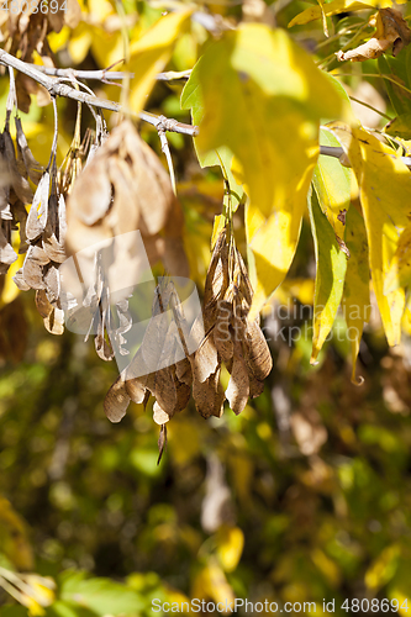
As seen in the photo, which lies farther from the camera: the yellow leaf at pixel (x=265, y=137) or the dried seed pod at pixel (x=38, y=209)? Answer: The dried seed pod
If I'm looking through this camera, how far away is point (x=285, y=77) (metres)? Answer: 0.202 metres
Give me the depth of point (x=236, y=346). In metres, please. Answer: 0.273 metres
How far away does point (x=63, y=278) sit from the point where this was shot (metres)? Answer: 0.280 metres
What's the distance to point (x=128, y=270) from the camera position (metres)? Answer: 0.233 metres
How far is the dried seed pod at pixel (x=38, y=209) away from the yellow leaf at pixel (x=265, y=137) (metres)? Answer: 0.131 metres
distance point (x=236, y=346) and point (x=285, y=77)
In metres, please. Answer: 0.117 metres
